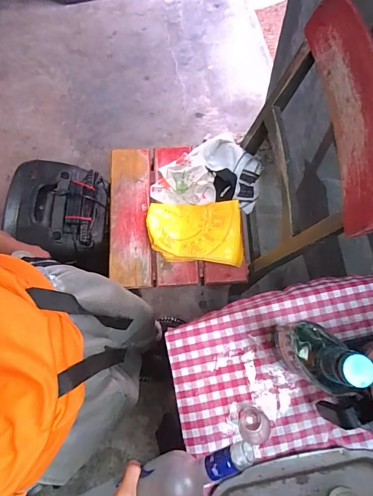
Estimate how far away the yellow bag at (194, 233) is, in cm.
91.1
